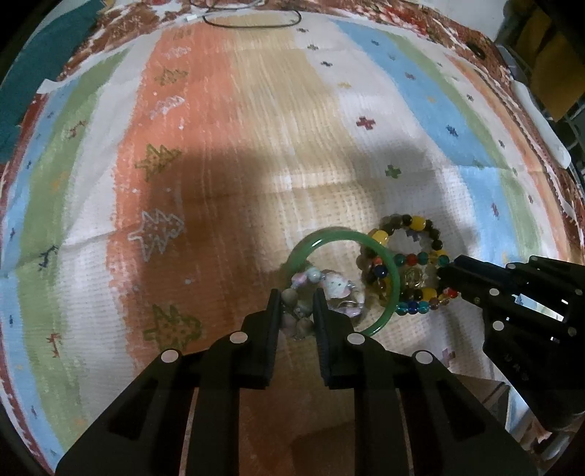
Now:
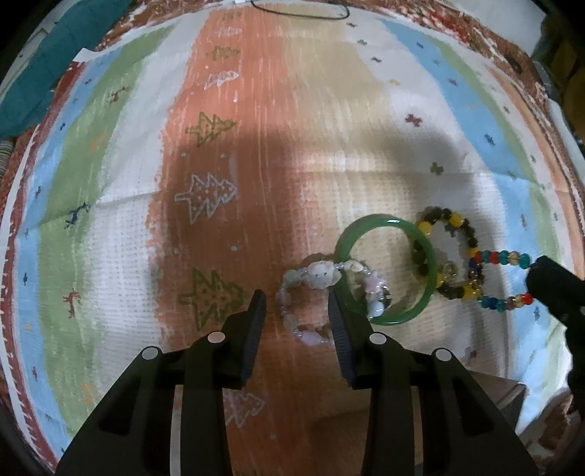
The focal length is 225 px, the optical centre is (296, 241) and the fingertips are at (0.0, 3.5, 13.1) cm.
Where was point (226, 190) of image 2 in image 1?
[174, 225]
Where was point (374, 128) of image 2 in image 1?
[322, 137]
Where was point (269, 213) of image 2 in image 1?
[217, 243]
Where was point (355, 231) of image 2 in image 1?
[304, 249]
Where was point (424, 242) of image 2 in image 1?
[383, 252]
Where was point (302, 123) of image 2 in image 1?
[246, 143]
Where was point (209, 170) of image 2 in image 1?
[157, 206]
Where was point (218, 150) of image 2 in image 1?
[164, 183]
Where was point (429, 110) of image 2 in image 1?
[383, 109]
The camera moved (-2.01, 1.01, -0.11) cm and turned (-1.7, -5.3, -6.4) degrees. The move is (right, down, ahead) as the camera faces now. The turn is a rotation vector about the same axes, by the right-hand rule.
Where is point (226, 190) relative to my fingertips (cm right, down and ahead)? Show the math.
In image 1: (174, 225)
Lens distortion: too large to triangulate
Estimated depth ≈ 14.2 cm
Right of the camera ≈ -4.6 cm
Down from the camera ≈ -3.4 cm
Offset = (right, down, depth) - fingertips = (-4.6, -3.4, 14.2) - (0.0, 3.5, 13.1) = (-4.6, -6.9, 1.1) cm
Would the fingertips close on that exact spot? no
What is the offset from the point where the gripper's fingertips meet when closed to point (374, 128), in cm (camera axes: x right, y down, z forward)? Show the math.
In image 1: (322, 137)
Lens distortion: too large to triangulate
Estimated depth ≈ 16.9 cm
Right of the camera ≈ 6.7 cm
Down from the camera ≈ -9.8 cm
Offset = (right, down, depth) - fingertips = (6.7, -9.8, 16.9) - (0.0, 3.5, 13.1) = (6.7, -13.3, 3.8) cm
Would the fingertips close on that exact spot? no
